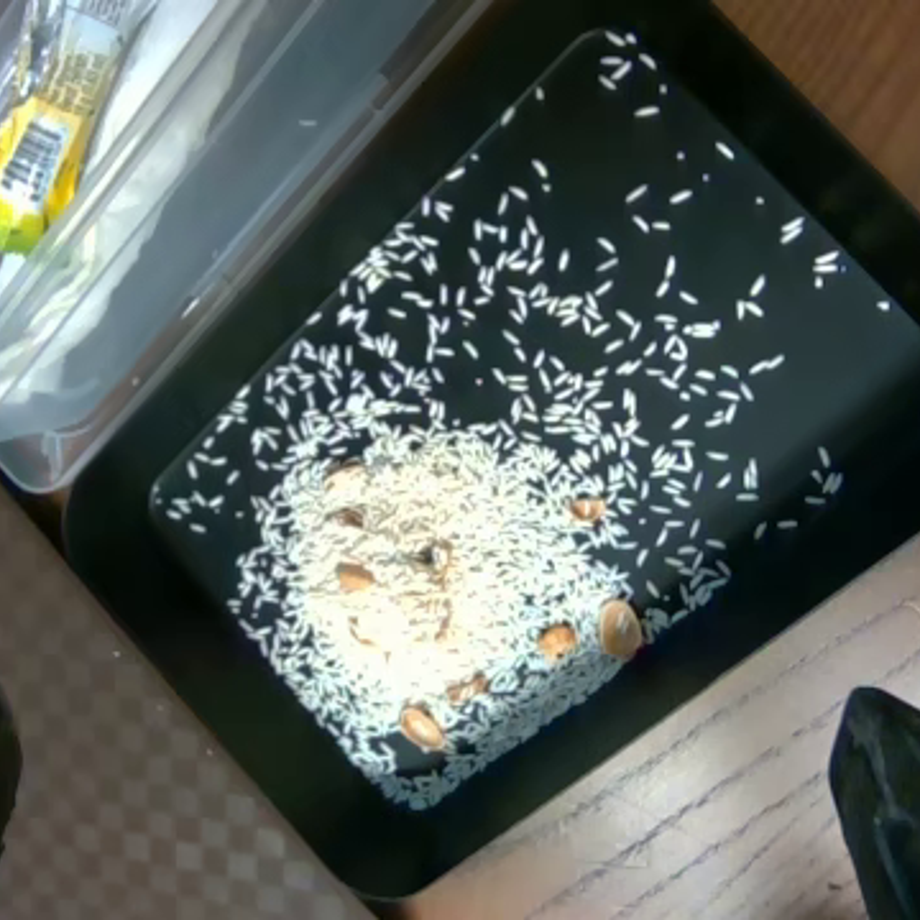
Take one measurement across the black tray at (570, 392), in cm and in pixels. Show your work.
True span ≈ 29.4 cm
Edges: (198, 714), (849, 152)
Span in the image = √((849 − 198)² + (714 − 152)²) = 860 px
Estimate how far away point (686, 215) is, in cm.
26.1
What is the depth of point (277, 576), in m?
0.318
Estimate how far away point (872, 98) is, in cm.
24.3
